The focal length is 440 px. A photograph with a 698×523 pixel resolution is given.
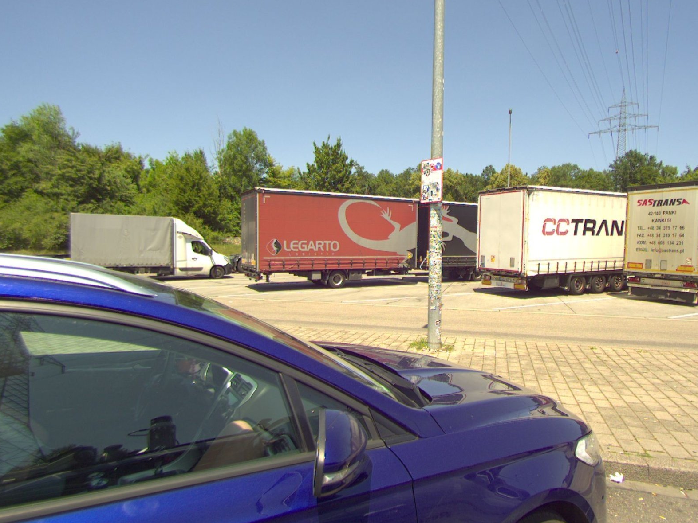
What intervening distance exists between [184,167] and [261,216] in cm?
2398

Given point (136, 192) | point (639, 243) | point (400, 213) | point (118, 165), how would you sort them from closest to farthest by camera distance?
point (639, 243), point (400, 213), point (136, 192), point (118, 165)

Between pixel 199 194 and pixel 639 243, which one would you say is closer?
pixel 639 243

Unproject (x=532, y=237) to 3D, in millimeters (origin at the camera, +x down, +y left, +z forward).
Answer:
(-834, -6778, 15673)

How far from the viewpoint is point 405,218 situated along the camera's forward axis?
67.9ft

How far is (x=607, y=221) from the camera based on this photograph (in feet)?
57.7

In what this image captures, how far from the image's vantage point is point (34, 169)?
147ft

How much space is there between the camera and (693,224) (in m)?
13.4

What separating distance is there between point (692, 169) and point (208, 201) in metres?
41.9

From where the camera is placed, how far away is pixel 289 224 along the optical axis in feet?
59.7

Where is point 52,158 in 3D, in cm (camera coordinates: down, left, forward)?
(-923, 2742, 4255)

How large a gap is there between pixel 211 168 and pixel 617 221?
41.1 metres

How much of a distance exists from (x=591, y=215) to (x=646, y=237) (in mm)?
2510

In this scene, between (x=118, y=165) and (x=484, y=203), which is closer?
(x=484, y=203)

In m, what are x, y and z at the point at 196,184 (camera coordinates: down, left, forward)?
(-6.33, 12.85, 38.09)

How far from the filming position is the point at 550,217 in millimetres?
16035

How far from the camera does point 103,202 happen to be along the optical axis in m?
37.8

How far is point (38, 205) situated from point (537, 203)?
37.7 m

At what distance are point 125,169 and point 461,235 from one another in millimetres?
37638

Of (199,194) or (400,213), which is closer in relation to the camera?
(400,213)

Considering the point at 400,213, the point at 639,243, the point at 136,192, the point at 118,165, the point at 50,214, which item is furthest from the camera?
the point at 118,165

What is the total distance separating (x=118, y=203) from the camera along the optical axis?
38.4m

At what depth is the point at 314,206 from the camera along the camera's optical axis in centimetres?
1860
